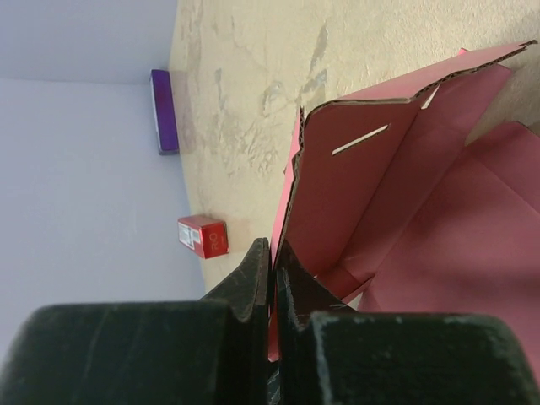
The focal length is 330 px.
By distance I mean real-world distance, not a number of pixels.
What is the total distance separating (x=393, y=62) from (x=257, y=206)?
22.9 centimetres

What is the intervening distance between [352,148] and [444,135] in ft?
0.17

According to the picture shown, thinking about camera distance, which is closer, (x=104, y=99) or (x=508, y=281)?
(x=508, y=281)

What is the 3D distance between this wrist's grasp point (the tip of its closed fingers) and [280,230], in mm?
38

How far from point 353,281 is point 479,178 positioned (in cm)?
8.9

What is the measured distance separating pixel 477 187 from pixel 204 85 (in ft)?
1.50

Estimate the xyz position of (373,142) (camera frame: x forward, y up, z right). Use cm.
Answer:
(13.4, 2.6, 3.9)

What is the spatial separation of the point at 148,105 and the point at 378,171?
77.3 centimetres

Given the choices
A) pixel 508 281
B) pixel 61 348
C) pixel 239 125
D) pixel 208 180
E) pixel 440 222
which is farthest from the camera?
pixel 208 180

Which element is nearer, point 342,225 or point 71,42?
point 342,225

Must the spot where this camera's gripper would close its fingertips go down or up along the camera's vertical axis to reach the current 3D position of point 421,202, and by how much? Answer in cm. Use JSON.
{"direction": "up", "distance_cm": 2.0}

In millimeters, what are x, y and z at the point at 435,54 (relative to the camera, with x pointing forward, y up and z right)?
(155, 72, 75)

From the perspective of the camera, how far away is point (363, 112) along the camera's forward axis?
0.369ft

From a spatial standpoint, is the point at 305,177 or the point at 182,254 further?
the point at 182,254

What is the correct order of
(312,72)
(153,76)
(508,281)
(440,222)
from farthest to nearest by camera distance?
(153,76), (312,72), (440,222), (508,281)

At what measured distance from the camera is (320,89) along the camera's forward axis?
0.24 m

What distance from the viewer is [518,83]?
0.13 metres

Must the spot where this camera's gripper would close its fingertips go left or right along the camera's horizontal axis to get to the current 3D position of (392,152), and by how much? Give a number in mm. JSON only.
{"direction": "right", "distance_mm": 56}

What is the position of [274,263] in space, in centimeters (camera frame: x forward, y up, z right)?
(11.6, -2.0, -0.1)

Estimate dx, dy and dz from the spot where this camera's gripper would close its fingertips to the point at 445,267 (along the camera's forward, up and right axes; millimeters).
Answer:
(9, -11, 83)

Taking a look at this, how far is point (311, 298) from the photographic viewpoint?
8.3 centimetres

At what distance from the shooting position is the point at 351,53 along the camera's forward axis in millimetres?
206

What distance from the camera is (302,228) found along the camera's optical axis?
0.14 metres

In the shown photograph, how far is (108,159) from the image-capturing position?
29.13 inches

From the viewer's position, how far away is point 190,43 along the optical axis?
558 millimetres

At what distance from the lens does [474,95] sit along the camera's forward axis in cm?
13.4

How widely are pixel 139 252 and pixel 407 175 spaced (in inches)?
26.48
